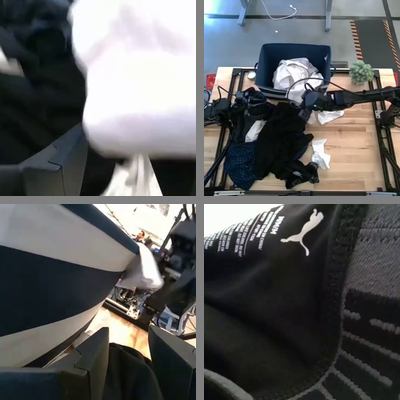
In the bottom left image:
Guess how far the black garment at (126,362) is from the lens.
22.7 centimeters
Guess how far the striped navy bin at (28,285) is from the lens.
11.5 centimeters
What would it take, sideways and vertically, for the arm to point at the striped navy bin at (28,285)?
6.4 centimeters to the left, 2.7 centimeters up
